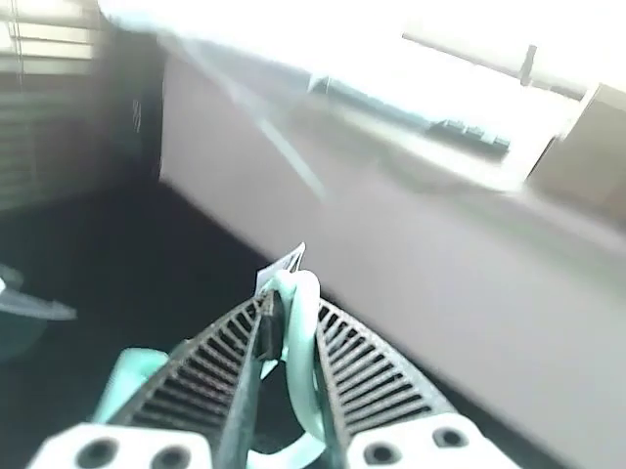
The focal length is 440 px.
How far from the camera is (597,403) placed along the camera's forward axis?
467mm

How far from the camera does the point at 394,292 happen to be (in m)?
0.59

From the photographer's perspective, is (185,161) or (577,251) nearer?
(577,251)

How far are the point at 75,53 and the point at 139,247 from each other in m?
0.30

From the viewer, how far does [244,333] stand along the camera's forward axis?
117 millimetres

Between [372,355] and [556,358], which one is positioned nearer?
[372,355]

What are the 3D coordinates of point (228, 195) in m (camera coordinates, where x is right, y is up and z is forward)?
(-0.167, 0.067, 0.755)

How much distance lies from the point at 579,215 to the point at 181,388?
1.369 feet

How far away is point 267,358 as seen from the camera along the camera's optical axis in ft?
0.39

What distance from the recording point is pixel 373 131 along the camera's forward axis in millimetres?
522

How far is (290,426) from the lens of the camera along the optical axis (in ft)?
1.56

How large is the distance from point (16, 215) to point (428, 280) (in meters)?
0.61

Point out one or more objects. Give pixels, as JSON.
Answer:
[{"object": "white tag", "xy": [284, 265]}]

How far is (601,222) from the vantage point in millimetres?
403

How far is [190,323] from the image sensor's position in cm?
56.4

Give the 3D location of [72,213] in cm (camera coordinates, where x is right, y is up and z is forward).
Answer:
(-39.6, 3.3, 69.3)

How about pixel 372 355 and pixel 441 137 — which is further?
pixel 441 137

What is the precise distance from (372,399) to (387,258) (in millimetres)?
496
